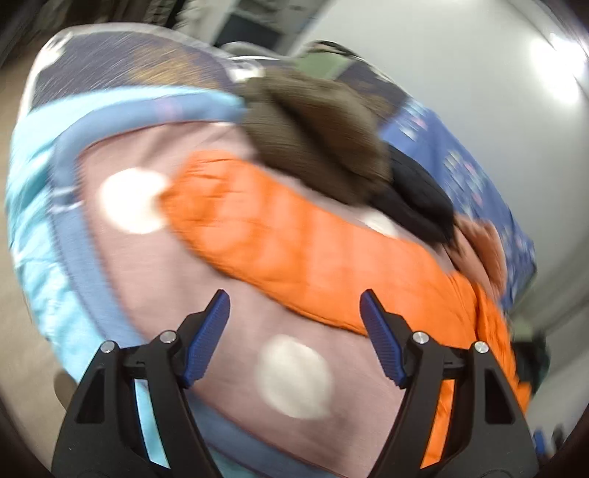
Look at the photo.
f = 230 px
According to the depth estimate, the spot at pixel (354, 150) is 11.8 inches from the camera.
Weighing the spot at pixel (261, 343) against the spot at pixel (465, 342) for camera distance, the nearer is the spot at pixel (261, 343).
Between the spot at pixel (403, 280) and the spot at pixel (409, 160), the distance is 14.6 inches.
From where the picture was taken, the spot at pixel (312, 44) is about 43.9 inches away.
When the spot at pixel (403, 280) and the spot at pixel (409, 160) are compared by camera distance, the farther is the spot at pixel (409, 160).
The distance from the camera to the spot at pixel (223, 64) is 13.7 inches.
